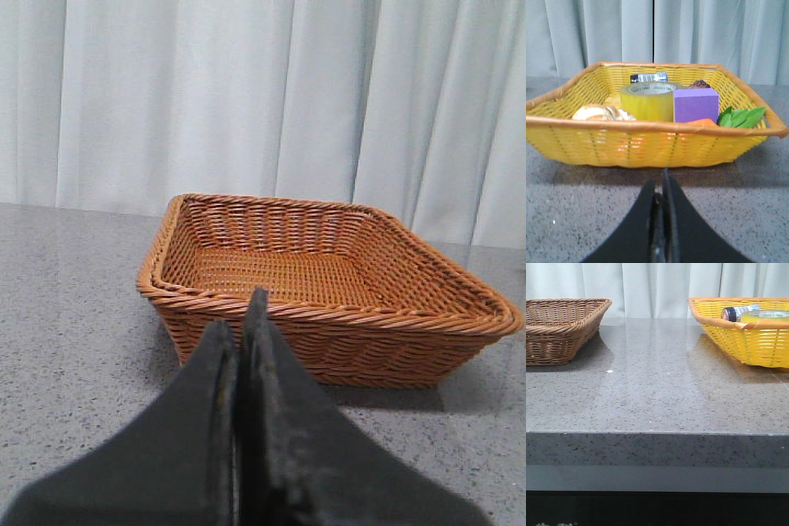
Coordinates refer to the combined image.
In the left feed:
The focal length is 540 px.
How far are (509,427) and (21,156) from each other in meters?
0.674

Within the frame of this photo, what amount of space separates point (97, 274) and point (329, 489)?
49.1 centimetres

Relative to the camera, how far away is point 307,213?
620 mm

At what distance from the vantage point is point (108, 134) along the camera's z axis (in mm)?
737

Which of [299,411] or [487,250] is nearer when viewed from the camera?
[299,411]

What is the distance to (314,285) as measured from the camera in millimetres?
515

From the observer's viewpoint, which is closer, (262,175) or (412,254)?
(412,254)

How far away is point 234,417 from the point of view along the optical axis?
3.98 inches

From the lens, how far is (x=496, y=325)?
1.059 ft

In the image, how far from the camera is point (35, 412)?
29.9 centimetres

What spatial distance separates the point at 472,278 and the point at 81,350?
286 millimetres

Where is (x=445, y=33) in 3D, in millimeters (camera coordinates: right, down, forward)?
(247, -312, 730)

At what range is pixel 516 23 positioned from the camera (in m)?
0.741

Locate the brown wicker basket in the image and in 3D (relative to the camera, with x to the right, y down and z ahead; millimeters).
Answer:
(328,285), at (63, 22, 523)

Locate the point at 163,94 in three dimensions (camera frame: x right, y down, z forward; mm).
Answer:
(-136, -231, 726)

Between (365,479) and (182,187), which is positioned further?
(182,187)

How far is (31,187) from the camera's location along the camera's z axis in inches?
29.64

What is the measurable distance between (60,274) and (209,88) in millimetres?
353
